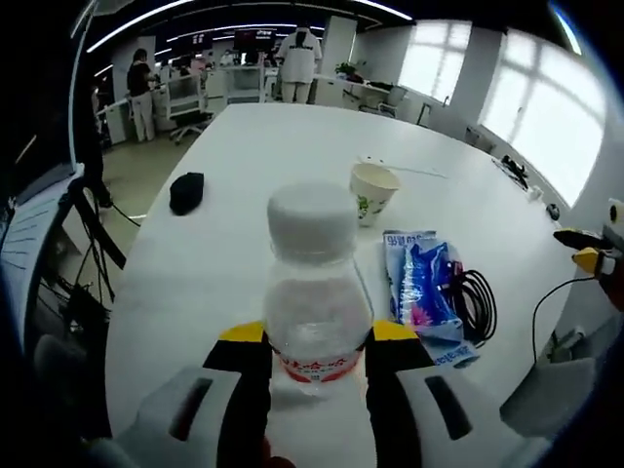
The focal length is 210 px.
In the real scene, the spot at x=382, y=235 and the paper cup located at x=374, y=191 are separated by 2.7 in, point to point.
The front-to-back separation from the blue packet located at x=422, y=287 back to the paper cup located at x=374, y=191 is 1.5 in.
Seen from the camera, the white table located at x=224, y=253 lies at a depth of 9.8 in.
